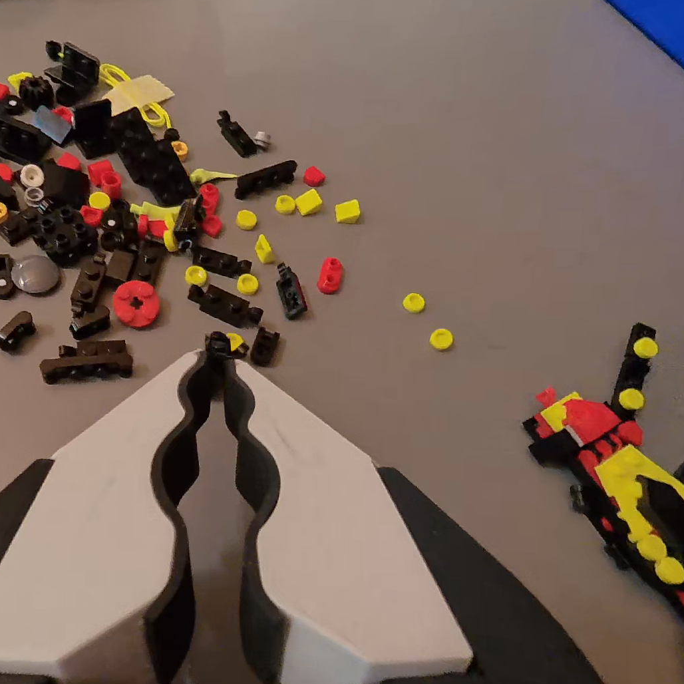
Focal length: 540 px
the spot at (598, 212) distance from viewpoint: 0.30 meters
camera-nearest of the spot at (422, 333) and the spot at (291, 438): the spot at (291, 438)
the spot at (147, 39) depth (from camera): 0.26 meters
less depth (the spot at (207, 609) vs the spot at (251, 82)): the spot at (207, 609)
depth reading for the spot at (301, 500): 0.09 meters
